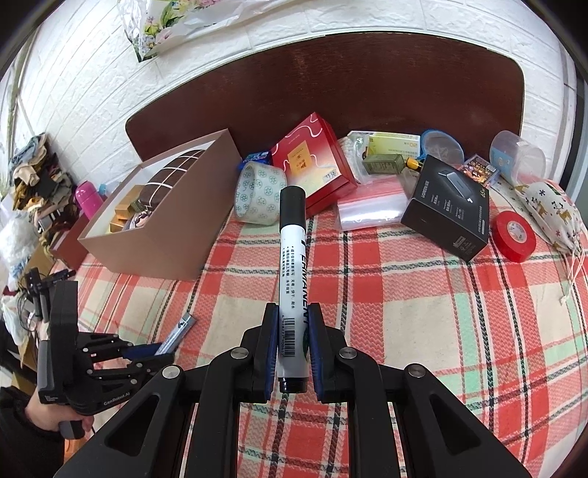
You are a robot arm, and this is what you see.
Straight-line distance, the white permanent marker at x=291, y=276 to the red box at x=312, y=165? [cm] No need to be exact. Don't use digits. twenty centimetres
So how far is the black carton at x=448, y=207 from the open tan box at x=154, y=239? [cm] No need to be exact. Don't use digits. thirty-three centimetres
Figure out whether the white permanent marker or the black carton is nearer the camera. the white permanent marker
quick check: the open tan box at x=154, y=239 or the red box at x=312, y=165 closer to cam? the open tan box
